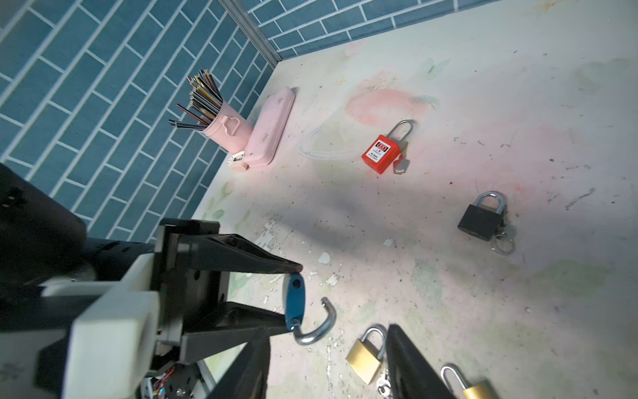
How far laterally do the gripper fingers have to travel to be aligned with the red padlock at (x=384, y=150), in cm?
right: 9.4 cm
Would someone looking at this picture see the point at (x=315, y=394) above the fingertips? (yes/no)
no
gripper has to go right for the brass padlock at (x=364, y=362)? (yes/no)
yes
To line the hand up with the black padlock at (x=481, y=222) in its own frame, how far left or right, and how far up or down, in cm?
right: 17.2 cm and down: 3.4 cm
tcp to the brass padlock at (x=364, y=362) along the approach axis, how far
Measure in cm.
9.2 cm
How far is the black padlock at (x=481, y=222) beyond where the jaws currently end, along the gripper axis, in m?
0.147 m
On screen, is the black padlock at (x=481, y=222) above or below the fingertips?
above
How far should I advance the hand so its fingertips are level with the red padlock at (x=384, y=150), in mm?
275 mm
